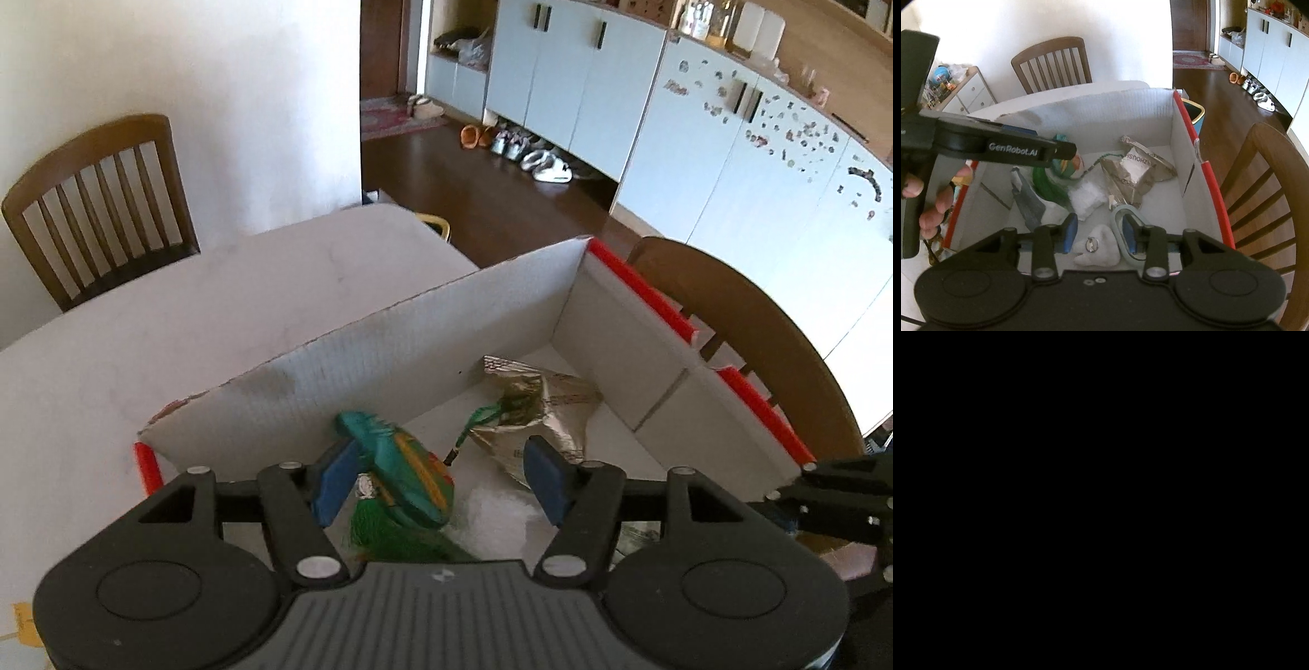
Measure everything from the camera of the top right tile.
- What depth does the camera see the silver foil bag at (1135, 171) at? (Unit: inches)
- 9.5 in
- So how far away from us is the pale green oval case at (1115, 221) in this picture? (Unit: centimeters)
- 23.4 cm
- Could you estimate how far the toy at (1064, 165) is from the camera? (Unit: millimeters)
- 255 mm
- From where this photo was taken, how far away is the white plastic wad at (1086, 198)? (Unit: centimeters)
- 25.5 cm
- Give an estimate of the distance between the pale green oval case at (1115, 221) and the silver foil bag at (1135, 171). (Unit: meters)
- 0.069 m
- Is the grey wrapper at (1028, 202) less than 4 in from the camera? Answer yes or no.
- no
